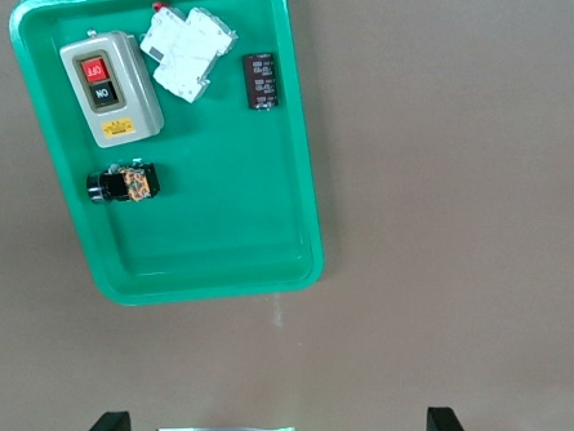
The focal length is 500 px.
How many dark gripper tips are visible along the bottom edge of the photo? Two
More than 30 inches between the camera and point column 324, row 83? no
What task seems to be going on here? A gripper seems to be about to pick up or sort electrical parts in a tray.
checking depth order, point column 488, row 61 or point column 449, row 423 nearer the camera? point column 449, row 423
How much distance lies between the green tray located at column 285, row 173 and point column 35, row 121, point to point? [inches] 10.6
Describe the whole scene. A green plastic tray holding several electrical parts sits on a plain brownish surface, seen from above. The parts include a grey switch box with red and black buttons, a white module, a dark cylinder with printed markings, and a black part with a patterned section. Two dark gripper tips show at the bottom edge of the view.
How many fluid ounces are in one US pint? 16 fluid ounces
